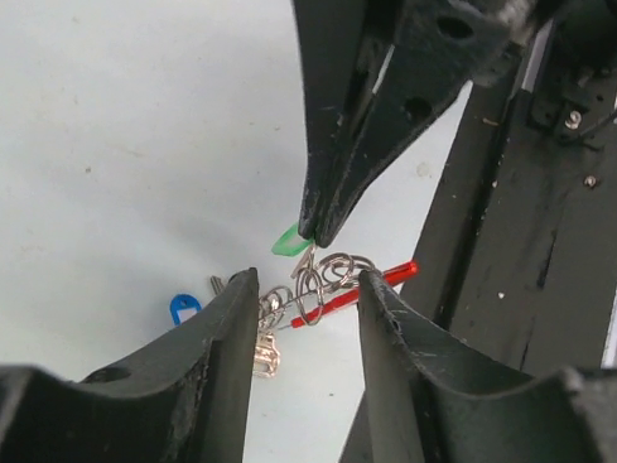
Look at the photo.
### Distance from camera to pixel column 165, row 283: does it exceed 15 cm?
yep

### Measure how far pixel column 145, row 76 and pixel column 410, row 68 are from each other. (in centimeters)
32.0

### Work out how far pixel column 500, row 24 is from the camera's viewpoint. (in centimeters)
9.4

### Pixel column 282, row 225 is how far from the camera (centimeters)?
37.0

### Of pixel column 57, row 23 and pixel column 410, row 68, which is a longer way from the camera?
pixel column 57, row 23

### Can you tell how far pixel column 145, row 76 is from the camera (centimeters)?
38.8

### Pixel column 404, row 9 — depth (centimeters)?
10.6

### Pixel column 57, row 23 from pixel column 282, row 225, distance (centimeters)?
24.5

